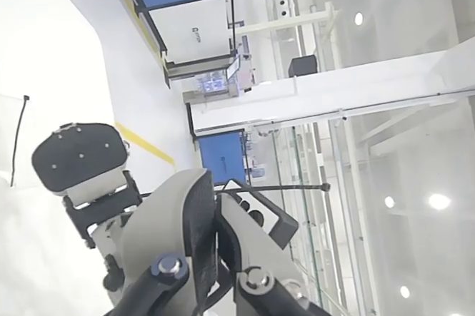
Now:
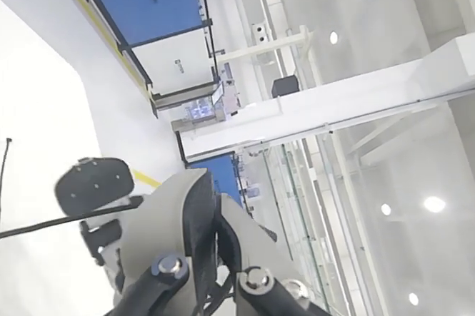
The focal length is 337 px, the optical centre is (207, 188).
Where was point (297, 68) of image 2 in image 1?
[317, 47]
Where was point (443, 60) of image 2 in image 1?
[471, 54]
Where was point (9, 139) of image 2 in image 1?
[27, 97]
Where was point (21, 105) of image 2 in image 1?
[38, 61]
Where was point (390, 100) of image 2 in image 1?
[410, 90]
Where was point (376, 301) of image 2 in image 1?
[367, 288]
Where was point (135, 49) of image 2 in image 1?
[152, 12]
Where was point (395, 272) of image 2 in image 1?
[390, 262]
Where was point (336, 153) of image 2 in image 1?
[346, 140]
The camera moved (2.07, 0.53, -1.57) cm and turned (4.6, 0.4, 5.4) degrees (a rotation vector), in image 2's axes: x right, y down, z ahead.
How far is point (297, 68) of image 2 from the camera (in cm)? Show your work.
Match in image 1: (317, 47)
Lens distortion: small
With the camera's turn undone = (317, 47) rotated by (-4.6, -0.4, -5.4) degrees = (299, 69)
Shift in x = 299 - 297 = 2 px, too small to triangulate
Depth by eye ~ 421.5 cm
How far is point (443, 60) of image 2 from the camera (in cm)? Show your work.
Match in image 1: (471, 54)
Lens distortion: too large to triangulate
Depth by eye ~ 213.6 cm
